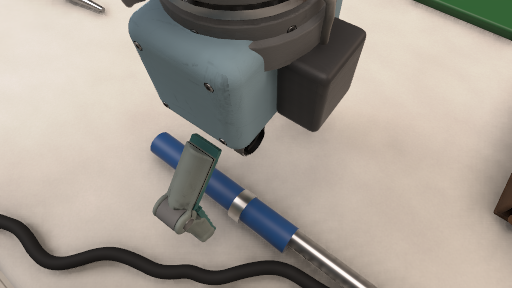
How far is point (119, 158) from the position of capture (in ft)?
0.964

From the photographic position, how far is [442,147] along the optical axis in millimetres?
287

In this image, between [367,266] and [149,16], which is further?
[367,266]

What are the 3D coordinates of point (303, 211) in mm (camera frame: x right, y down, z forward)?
(38, 55, 264)

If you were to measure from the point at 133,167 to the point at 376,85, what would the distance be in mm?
243

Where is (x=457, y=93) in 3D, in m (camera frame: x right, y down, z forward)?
(0.194, -0.049, 0.314)

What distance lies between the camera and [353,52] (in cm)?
11.9

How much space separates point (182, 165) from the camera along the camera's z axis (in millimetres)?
163

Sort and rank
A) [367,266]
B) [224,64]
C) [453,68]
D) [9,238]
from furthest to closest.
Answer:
[453,68] → [9,238] → [367,266] → [224,64]

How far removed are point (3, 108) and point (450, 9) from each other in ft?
1.578

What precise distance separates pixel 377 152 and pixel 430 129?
0.056 m

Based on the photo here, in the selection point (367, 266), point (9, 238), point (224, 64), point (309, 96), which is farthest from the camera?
point (9, 238)

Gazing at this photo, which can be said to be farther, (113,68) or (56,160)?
(113,68)

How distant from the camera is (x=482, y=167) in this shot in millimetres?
276

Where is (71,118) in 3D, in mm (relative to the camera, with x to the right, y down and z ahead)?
(-180, -25, 317)

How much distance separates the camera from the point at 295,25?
10.6 centimetres

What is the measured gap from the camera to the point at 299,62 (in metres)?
0.115

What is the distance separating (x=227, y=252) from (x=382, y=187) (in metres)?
0.137

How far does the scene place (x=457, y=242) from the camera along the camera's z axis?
0.812ft

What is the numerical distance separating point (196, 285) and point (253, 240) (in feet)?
0.173

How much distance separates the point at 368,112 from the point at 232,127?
0.217 m

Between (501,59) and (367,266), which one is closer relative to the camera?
(367,266)

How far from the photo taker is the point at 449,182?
27.1 centimetres
